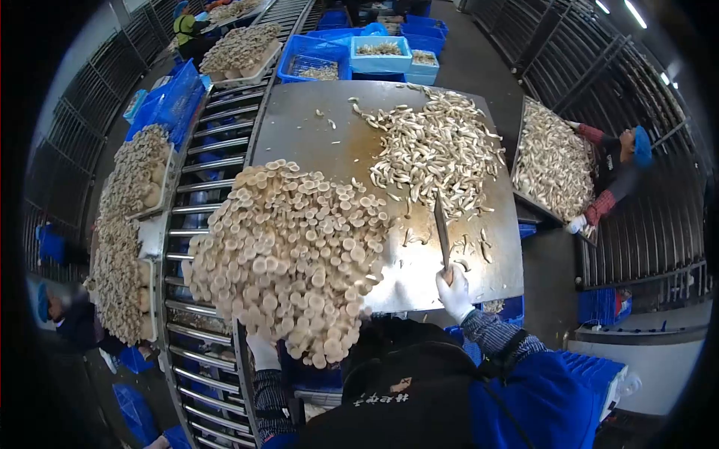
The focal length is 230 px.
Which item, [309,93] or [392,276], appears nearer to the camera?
[392,276]

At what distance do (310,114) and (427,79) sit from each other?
1653 millimetres

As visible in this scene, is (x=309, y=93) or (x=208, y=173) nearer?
(x=309, y=93)

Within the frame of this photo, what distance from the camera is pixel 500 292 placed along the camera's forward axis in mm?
883

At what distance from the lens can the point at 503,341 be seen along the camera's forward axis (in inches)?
15.26

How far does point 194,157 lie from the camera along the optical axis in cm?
103.8

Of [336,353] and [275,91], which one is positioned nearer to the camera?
[336,353]

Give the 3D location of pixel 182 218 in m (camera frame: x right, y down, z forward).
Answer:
(-1.067, -0.029, 0.963)

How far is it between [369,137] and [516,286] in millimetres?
977

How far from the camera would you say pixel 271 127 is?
98.8 cm

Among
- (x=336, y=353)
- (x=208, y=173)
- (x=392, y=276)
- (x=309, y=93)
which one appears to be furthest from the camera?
(x=208, y=173)

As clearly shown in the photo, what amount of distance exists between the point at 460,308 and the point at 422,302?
14.74 inches

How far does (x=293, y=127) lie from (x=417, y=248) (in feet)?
2.627

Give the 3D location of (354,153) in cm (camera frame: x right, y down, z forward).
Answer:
(-8.1, -31.1, 97.8)

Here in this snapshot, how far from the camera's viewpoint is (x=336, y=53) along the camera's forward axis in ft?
4.729

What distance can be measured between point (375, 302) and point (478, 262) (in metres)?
0.466

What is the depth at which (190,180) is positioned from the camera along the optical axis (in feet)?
3.683

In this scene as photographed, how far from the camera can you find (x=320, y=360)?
1.316 ft

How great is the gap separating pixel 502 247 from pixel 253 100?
1611 mm

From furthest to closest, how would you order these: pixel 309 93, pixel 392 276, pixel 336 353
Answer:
pixel 309 93 → pixel 392 276 → pixel 336 353

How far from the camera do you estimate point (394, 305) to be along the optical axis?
85.0cm

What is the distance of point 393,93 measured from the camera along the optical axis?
3.584 feet

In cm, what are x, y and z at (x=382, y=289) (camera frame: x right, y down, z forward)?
(4.1, 25.4, 86.9)
